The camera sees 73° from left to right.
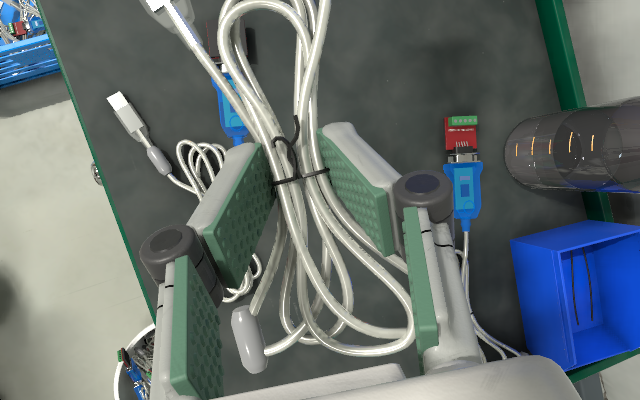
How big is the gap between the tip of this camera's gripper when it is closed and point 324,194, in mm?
13

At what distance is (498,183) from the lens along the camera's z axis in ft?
1.431

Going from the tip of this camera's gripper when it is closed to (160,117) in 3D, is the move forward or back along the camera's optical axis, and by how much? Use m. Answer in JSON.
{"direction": "forward", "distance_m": 0.214}

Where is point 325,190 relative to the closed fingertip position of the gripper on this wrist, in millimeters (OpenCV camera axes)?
(10, 6, 2)

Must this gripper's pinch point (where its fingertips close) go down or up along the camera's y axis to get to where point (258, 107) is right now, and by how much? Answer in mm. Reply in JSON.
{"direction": "up", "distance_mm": 24}

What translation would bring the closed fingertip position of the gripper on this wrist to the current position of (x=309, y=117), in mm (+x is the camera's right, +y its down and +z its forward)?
(5, -21, 1)

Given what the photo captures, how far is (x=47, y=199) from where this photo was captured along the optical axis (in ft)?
3.788

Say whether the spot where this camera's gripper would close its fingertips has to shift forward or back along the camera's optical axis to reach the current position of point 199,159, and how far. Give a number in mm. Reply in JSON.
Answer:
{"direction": "forward", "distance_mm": 218}

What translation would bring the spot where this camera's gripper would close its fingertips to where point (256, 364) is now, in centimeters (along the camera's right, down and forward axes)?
(-1.7, 7.4, 1.2)

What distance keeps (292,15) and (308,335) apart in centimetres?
12.2

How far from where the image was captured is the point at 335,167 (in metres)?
0.147

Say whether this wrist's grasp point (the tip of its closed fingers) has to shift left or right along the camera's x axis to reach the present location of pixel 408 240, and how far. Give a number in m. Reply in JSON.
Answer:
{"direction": "right", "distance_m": 0.029}

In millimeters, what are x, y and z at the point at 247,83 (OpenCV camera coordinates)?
(-26, -42, 156)

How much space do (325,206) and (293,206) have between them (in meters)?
0.014

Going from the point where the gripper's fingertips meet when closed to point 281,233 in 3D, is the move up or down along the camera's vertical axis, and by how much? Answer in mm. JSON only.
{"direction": "down", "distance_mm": 22}

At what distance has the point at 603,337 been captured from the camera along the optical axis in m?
0.452

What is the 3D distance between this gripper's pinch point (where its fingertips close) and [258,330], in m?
0.065

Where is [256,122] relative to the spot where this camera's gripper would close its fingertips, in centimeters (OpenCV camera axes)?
(-1.5, -1.9, 0.2)

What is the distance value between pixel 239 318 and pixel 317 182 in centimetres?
6.1

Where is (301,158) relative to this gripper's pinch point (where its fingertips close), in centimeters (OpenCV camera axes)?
(0.2, -0.6, 0.1)
